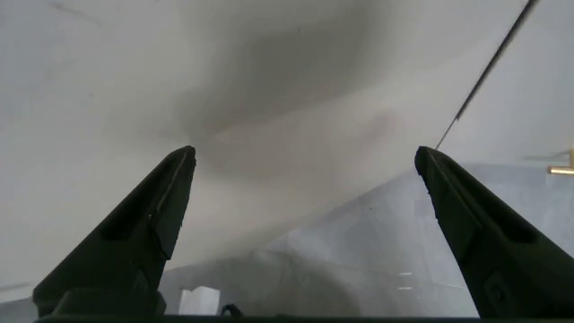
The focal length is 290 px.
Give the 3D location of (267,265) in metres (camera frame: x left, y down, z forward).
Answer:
(0.043, 0.242, 0.678)

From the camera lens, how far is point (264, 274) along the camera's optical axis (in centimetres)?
67.4

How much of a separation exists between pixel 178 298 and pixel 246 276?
19.4 centimetres

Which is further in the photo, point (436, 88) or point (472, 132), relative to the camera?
point (472, 132)

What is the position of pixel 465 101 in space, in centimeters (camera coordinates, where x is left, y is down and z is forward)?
(-17.1, -5.6, 27.8)

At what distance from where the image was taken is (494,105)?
11.06 inches

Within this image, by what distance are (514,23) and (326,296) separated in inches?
22.80

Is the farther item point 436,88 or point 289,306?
point 289,306

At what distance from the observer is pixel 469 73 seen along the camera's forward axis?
0.23m

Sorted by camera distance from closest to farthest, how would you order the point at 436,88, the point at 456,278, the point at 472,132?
the point at 436,88
the point at 472,132
the point at 456,278

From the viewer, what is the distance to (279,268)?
66.7 cm

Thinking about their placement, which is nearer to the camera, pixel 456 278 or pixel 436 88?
pixel 436 88

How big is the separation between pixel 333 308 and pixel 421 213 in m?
0.27

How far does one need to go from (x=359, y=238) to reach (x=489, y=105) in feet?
1.37

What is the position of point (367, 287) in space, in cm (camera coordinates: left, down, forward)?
(-16.5, 26.0, 59.9)

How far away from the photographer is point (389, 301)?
0.58 metres

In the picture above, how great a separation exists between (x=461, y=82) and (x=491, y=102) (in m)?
0.06

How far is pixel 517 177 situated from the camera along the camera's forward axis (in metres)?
0.58

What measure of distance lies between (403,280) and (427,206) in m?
0.16

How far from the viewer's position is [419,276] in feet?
1.89

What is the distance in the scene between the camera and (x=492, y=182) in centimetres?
60.2

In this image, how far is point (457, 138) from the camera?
374mm

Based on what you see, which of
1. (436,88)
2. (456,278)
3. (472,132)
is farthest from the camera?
(456,278)
